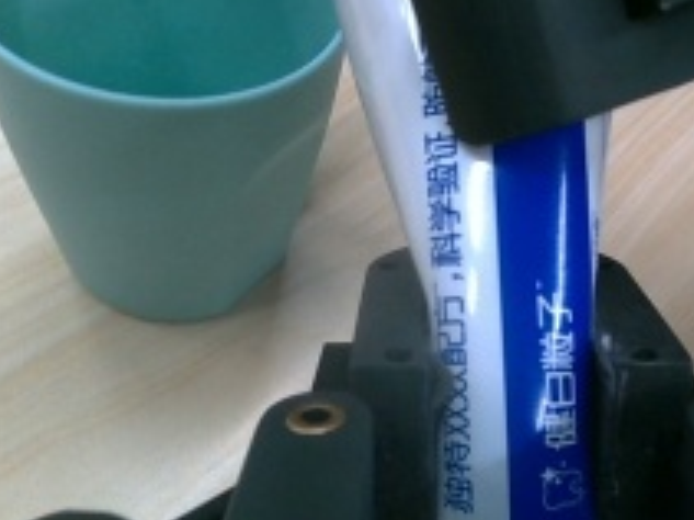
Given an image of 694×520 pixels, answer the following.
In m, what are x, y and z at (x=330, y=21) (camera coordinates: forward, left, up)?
(0.186, 0.004, 0.062)

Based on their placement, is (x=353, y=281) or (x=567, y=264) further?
(x=353, y=281)

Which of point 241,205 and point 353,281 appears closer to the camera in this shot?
point 241,205

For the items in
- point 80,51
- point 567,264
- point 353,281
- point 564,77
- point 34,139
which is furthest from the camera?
point 353,281

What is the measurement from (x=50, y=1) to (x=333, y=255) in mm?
115

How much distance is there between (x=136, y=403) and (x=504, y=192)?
6.55 inches

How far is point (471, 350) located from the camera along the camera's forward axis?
3.09 inches

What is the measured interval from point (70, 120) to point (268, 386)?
0.346 ft

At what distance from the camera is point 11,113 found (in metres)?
0.158

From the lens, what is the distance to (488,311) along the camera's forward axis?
7.7 cm

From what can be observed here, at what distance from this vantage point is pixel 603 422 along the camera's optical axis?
0.073m

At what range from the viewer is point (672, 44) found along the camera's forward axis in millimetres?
58

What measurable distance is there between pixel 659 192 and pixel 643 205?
0.047ft

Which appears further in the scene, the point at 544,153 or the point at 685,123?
the point at 685,123

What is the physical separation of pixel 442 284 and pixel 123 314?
0.170 meters

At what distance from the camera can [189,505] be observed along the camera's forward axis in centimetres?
20.0

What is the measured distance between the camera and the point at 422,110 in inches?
3.05

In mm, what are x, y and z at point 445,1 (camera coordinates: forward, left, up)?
(56, -8, 21)

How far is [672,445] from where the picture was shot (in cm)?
7.2

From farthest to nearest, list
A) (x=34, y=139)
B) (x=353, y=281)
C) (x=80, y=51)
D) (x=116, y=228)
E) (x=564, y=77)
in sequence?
1. (x=353, y=281)
2. (x=80, y=51)
3. (x=116, y=228)
4. (x=34, y=139)
5. (x=564, y=77)

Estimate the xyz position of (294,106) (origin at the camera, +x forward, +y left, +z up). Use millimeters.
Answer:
(158, 11, 34)

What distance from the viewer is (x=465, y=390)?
0.079m

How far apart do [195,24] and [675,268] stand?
0.205m
